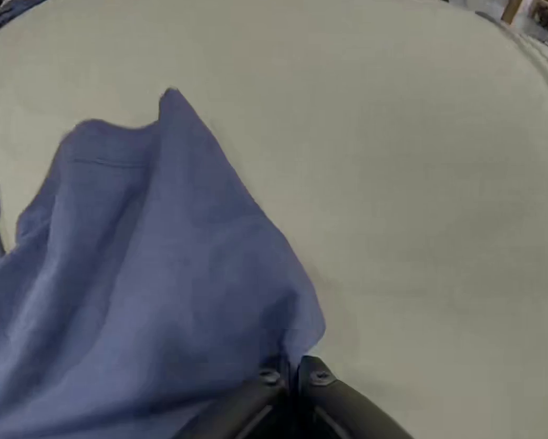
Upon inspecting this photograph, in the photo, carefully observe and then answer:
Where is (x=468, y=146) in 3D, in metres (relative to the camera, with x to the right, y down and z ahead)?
(0.142, -0.055, 0.185)

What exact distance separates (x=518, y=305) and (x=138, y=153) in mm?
223

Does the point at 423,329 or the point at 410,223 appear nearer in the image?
the point at 423,329

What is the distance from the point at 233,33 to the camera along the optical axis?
278mm

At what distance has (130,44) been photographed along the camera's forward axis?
0.279 m

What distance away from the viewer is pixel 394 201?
15.7cm

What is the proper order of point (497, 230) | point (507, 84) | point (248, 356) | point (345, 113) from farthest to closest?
1. point (507, 84)
2. point (345, 113)
3. point (497, 230)
4. point (248, 356)

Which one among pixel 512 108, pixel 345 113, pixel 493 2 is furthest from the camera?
pixel 493 2

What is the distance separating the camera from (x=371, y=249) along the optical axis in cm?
14.2

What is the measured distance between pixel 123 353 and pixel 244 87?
19.6 centimetres

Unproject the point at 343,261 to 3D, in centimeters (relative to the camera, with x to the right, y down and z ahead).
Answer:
(3.3, 2.0, 13.9)

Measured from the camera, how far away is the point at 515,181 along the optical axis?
0.554 feet

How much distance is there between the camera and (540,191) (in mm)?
165

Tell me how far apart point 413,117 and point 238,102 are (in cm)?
13.0

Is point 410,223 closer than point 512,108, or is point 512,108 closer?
point 410,223

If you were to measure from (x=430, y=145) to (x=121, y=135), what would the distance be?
197mm

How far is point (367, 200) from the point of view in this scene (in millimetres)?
158

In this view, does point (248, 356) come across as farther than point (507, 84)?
No

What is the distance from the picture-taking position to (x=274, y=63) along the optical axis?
237 mm

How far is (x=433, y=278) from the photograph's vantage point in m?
0.132

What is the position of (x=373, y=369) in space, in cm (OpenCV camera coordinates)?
(4.1, 6.3, 11.1)

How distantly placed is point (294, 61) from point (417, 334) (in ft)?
0.759

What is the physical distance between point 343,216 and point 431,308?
0.210 feet
